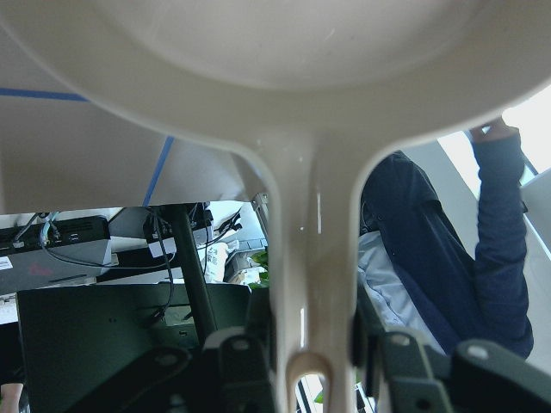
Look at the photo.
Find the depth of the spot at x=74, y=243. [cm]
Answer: Roughly 73.9 cm.
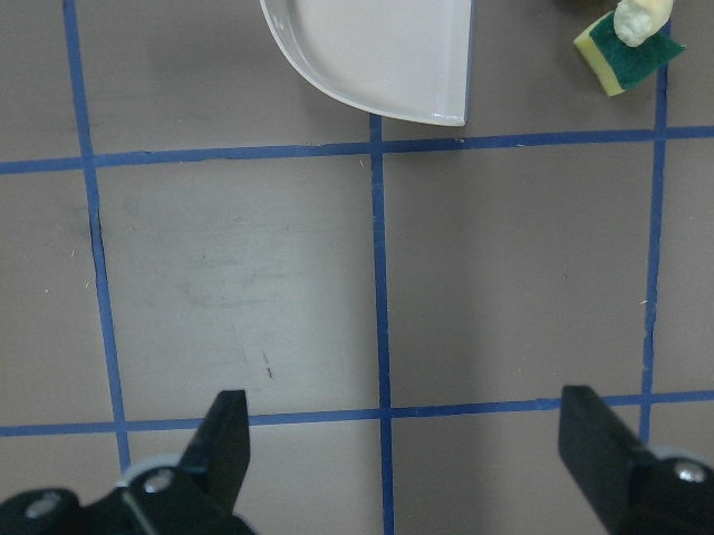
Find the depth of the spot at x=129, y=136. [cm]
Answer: Roughly 42.9 cm.
